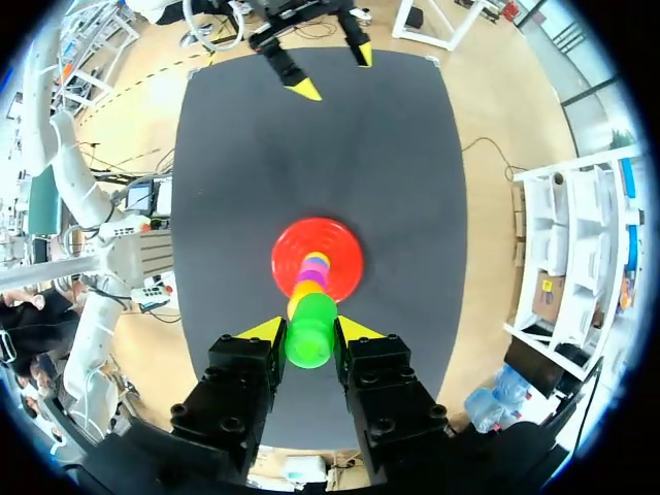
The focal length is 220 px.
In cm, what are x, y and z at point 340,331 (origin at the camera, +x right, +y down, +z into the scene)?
(1.2, 4.5, 10.1)

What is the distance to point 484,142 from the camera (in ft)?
3.433

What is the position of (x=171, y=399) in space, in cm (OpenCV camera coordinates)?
(-149.3, 162.7, 139.7)

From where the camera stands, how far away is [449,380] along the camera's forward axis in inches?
46.75

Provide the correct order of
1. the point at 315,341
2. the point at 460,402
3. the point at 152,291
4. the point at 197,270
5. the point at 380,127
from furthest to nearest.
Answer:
the point at 460,402
the point at 152,291
the point at 197,270
the point at 380,127
the point at 315,341

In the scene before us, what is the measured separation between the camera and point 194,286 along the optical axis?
43.3cm

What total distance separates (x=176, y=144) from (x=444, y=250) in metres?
0.666

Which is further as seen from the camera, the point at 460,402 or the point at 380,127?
the point at 460,402

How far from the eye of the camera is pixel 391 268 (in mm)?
416

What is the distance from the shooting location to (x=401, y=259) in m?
0.414

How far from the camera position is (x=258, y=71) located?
1.297ft

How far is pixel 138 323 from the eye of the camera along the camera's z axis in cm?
133.6

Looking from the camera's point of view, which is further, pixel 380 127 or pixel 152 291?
pixel 152 291

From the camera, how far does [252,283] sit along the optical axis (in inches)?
16.81

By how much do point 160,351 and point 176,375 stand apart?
26.7 centimetres

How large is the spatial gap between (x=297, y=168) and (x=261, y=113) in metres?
0.157

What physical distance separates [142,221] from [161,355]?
1636 millimetres

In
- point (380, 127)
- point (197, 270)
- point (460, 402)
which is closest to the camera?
point (380, 127)

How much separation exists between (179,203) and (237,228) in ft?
0.540

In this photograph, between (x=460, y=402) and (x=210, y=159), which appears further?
(x=460, y=402)

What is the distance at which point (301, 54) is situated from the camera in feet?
1.271

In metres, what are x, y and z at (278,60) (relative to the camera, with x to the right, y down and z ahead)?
(-0.039, -0.183, 0.162)

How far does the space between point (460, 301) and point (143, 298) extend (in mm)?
823
